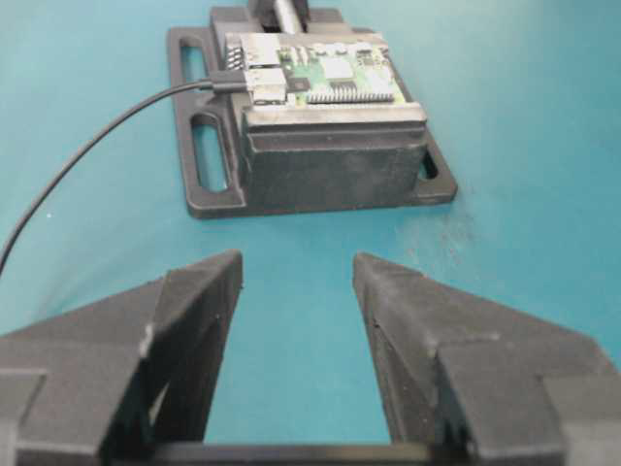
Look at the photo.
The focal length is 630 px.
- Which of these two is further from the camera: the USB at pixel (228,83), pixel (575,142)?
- Pixel (575,142) is more distant.
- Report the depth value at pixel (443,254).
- Pixel (443,254) sits about 36.0 cm away.
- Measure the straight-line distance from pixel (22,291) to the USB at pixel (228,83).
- It's about 14.9 cm.
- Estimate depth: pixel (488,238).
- Approximately 37.4 cm.
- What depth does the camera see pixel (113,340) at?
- Approximately 8.2 cm.
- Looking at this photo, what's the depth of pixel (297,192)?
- Roughly 35.8 cm.
